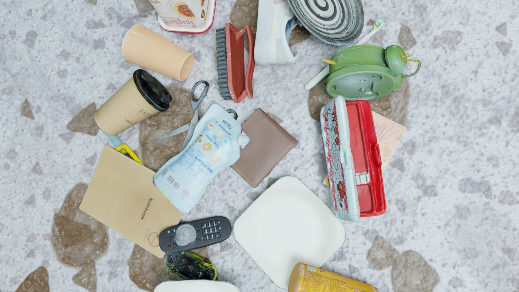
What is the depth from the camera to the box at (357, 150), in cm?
60.8
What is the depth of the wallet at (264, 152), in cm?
70.1
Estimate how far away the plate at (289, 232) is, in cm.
67.3
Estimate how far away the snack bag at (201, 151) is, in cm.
68.6
